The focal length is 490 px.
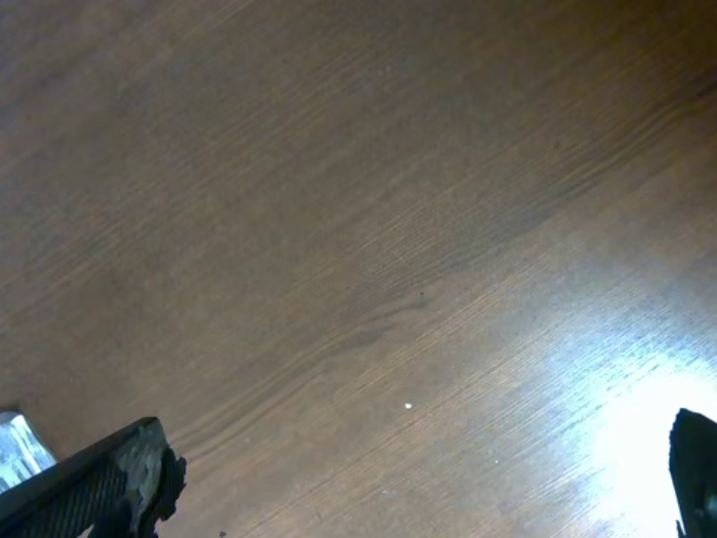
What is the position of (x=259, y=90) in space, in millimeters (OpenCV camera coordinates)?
(-77, -141, 389)

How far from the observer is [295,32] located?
386mm

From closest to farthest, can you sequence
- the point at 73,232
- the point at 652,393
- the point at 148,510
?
the point at 148,510
the point at 652,393
the point at 73,232

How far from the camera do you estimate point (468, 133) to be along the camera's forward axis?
378 mm

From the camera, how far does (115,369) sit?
400 mm

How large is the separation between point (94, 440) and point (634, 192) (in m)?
0.474

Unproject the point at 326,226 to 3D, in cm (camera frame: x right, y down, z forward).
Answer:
(-2.4, -3.4, 38.7)

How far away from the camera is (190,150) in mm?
393

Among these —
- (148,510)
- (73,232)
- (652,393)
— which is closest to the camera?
(148,510)

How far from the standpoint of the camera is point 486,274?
379 millimetres

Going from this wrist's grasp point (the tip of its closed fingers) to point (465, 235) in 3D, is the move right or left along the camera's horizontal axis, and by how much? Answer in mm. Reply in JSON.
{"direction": "right", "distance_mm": 77}

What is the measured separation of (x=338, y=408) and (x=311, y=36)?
11.64 inches

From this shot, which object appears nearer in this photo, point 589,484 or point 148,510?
point 148,510

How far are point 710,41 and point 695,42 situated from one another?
0.012 meters

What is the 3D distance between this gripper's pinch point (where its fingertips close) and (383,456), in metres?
0.316

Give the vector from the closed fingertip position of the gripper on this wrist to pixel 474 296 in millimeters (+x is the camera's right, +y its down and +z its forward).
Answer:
(85, -12, 286)

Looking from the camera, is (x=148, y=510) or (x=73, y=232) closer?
(x=148, y=510)

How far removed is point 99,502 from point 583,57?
1.375 ft

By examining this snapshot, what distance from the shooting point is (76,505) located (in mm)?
72

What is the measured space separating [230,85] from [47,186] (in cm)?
16.4

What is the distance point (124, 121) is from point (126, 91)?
0.024 meters

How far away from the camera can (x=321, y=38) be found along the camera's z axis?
38.5 cm

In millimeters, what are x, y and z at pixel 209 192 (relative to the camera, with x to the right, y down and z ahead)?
(-116, -61, 392)

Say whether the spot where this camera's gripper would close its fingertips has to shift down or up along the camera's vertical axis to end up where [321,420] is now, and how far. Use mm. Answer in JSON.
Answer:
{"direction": "down", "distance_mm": 86}

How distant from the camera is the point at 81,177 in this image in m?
0.398

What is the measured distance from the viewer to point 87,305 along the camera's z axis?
40.0 centimetres
